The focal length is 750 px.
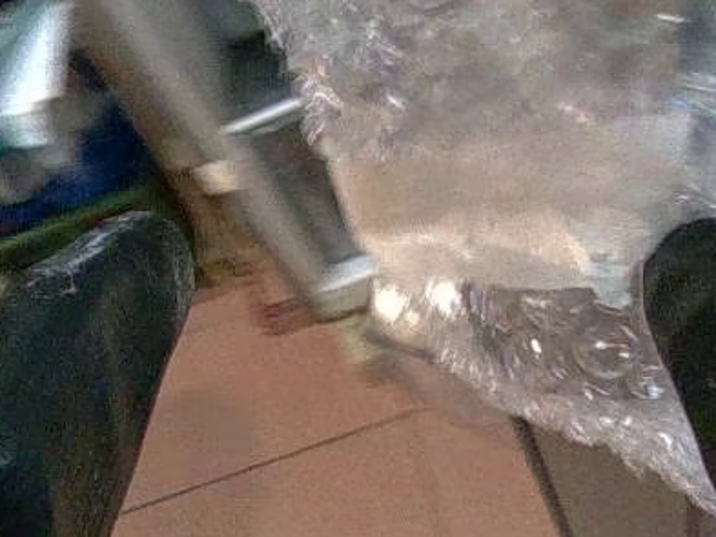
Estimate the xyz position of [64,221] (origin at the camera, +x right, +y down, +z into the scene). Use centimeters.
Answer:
(-36.6, -6.0, 93.7)

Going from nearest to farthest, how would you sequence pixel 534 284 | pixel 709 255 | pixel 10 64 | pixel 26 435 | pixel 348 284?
pixel 26 435
pixel 709 255
pixel 534 284
pixel 10 64
pixel 348 284

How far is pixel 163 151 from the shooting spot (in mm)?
931

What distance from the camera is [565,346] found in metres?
0.121

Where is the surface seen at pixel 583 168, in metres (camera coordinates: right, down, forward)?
(0.031, -0.014, 0.103)

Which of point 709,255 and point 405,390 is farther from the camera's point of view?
point 405,390

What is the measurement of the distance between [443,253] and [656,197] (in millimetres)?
33

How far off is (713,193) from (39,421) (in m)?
0.083

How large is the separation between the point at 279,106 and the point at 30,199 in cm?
43.4

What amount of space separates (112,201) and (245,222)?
0.743 ft

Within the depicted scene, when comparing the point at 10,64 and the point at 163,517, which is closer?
the point at 10,64

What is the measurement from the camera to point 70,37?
0.808 meters

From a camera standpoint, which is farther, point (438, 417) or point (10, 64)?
point (438, 417)

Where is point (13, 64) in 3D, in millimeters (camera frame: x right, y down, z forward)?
(-364, -217, 784)

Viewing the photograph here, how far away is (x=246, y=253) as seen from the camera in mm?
1050

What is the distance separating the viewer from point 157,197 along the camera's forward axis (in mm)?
962

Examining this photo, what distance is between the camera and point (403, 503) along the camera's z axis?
0.869 meters

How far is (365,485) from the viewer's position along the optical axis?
89.3cm

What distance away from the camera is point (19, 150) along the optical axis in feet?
2.591

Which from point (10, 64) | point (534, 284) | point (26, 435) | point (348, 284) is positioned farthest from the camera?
point (348, 284)

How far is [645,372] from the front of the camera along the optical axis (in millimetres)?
122

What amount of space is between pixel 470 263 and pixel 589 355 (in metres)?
0.025

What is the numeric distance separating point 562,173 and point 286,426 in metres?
0.894
